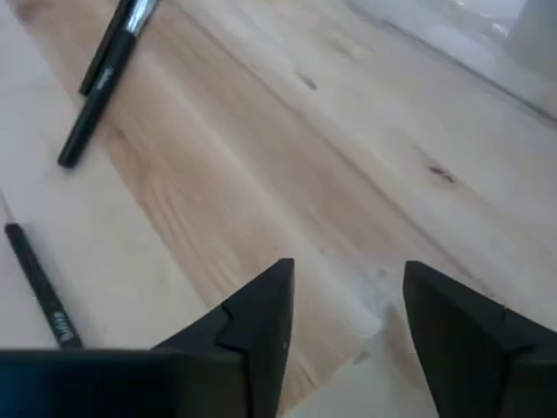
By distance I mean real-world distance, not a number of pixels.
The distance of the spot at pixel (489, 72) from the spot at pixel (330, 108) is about 0.077 m.
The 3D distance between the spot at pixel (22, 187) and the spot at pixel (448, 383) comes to 0.181 m.
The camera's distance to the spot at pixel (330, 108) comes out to 0.170 m.
